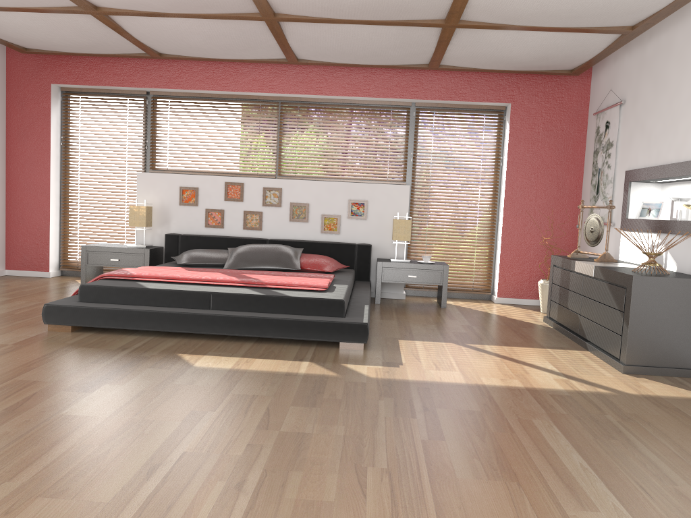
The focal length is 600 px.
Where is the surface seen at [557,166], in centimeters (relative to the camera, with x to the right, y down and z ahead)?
(222, -97, 625)

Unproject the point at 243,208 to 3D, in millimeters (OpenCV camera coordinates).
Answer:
(-1077, -533, 6348)

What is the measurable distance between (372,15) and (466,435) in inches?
125

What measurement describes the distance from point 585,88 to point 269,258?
3.69 metres

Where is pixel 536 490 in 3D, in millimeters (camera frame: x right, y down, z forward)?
(649, 789, 2037)

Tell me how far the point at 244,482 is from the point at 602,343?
2948mm

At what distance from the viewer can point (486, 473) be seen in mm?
2156

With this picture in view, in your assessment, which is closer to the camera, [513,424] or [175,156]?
[513,424]

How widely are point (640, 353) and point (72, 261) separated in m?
5.82

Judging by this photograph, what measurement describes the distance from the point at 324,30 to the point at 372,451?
366 cm

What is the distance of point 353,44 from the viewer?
5106 mm

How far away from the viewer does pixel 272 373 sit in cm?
328

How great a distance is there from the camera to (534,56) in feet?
17.1

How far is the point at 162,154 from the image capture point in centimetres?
668

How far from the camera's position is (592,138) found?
6.03 metres

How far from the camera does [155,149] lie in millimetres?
6620

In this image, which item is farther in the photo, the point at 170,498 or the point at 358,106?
the point at 358,106

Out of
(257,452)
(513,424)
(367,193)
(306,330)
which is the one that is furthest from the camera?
(367,193)

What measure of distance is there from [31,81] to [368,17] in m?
4.06

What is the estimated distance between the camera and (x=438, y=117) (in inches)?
254

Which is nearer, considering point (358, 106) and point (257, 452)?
point (257, 452)

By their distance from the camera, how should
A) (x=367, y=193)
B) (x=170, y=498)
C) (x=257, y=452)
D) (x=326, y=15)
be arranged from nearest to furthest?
(x=170, y=498) < (x=257, y=452) < (x=326, y=15) < (x=367, y=193)

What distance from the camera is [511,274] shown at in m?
6.37
